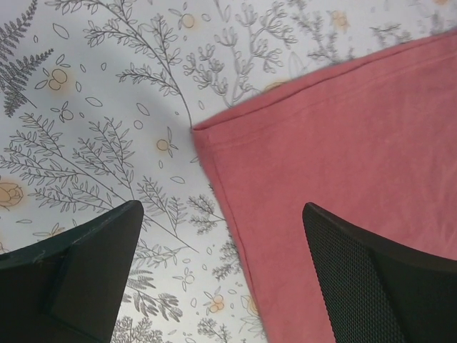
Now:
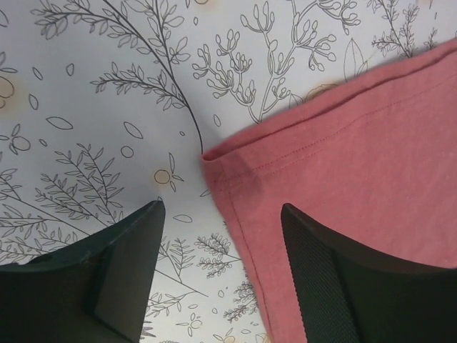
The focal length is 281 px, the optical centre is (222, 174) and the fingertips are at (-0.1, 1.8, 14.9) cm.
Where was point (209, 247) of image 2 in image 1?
[198, 206]
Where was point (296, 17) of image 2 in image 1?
[252, 37]
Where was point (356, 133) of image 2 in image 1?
[306, 119]
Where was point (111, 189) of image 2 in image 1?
[125, 152]
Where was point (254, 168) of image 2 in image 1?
[231, 140]
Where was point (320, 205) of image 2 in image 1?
[285, 175]
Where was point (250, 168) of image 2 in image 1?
[228, 139]
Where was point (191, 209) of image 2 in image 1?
[183, 173]
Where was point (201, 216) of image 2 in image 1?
[191, 178]
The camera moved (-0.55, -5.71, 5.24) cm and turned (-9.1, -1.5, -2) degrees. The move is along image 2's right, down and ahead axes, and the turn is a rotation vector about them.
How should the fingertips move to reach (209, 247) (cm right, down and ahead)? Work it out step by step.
Same point in image 1: (198, 206)
Lens distortion: small
With the camera's turn undone = (198, 206) rotated by (9.1, 1.5, 2) degrees = (205, 160)
Parallax in y = 160 - 247 = -87 px
Pixels from centre = 160 - 174 = -14 px
Depth = (focal length × move down - pixels from centre × move ahead) / parallax = (281 × (-5.71) - (-14) × 5.24) / (-87) = (-1604.51 - (-73.36)) / (-87) = -1531.15 / (-87) = 17.6 cm
Right of the camera = (x - centre x) × depth / focal length = (209 - 222) × 17.6 / 281 = -0.8 cm
Down from the camera = (y - centre y) × depth / focal length = (247 - 174) × 17.6 / 281 = 4.6 cm
From the fingertips = (right, down, depth) - fingertips = (-0.8, 4.6, 17.6) - (-0.1, 1.8, 14.9) = (-0.7, 2.8, 2.7) cm
Between the fingers? no
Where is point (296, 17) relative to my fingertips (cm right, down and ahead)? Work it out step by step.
Same point in image 1: (252, 37)
Lens distortion: small
With the camera's turn undone = (252, 37) rotated by (9.1, 1.5, 2) degrees = (269, -23)
Parallax in y = -23 - 17 = -40 px
Pixels from centre = -23 - 174 = -197 px
Depth = (focal length × move down - pixels from centre × move ahead) / parallax = (281 × (-5.71) - (-197) × 5.24) / (-40) = (-1604.51 - (-1032.28)) / (-40) = -572.23 / (-40) = 14.3 cm
Right of the camera = (x - centre x) × depth / focal length = (296 - 222) × 14.3 / 281 = 3.8 cm
Down from the camera = (y - centre y) × depth / focal length = (17 - 174) × 14.3 / 281 = -8.0 cm
From the fingertips = (right, down, depth) - fingertips = (3.8, -8.0, 14.3) - (-0.1, 1.8, 14.9) = (3.9, -9.8, -0.6) cm
Between the fingers? no
